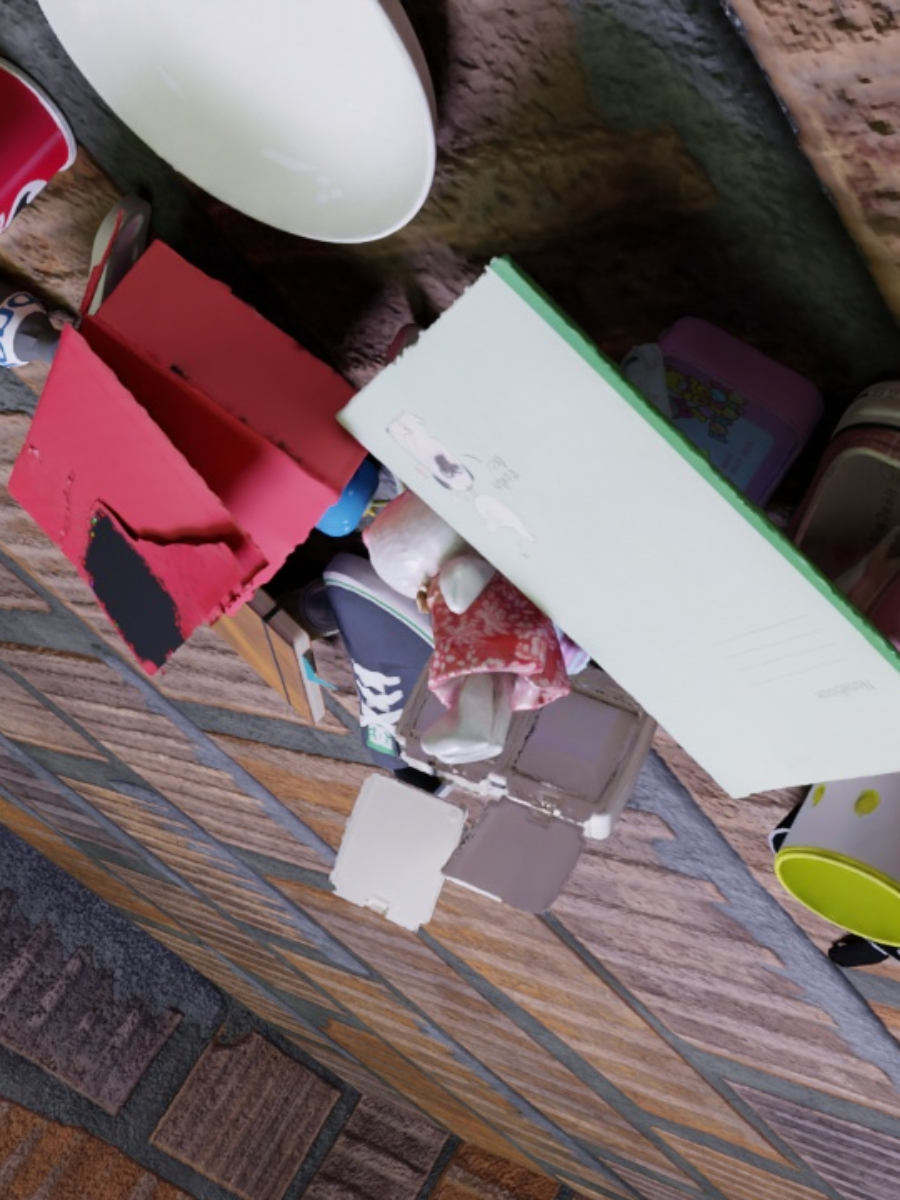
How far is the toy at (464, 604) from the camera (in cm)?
73.2
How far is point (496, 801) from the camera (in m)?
0.846
